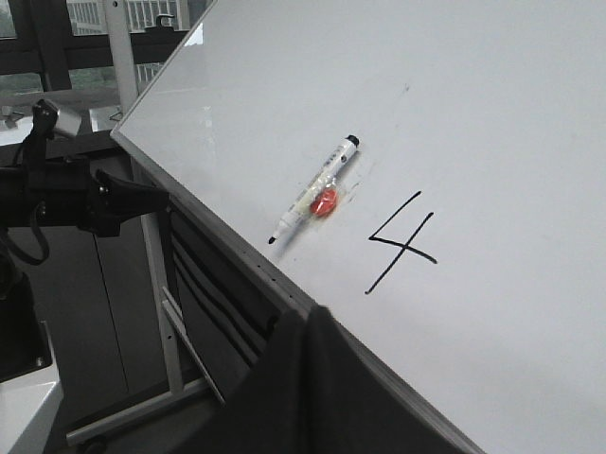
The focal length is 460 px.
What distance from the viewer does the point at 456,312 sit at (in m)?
0.31

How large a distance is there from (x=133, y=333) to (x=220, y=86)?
2.628ft

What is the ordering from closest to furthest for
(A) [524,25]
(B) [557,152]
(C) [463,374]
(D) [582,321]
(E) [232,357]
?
1. (D) [582,321]
2. (C) [463,374]
3. (B) [557,152]
4. (A) [524,25]
5. (E) [232,357]

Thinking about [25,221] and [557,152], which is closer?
[557,152]

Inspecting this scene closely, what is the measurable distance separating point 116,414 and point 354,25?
1.24 meters

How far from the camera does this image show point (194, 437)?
64mm

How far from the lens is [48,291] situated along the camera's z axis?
3.606ft

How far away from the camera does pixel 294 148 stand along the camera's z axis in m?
0.53

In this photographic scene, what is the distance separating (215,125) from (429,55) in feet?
1.12

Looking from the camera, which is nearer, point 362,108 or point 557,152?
point 557,152

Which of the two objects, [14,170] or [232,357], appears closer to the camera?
[14,170]

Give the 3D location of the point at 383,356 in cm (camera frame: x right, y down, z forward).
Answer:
(5.4, 9.8, 32.9)

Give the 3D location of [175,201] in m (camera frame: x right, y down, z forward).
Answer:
(-0.185, -0.022, 0.654)

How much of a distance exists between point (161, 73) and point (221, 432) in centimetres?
97.4

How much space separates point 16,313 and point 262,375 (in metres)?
0.46

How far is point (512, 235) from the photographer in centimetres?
31.4

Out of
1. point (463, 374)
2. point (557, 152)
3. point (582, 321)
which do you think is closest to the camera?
point (582, 321)

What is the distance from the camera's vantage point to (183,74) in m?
0.86

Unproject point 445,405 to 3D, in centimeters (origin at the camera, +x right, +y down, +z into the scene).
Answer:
(8.5, 11.6, 28.7)

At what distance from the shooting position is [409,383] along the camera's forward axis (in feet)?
1.01

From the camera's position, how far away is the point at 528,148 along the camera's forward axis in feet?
1.11

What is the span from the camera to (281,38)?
2.222 ft

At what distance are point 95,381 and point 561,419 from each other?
1273mm
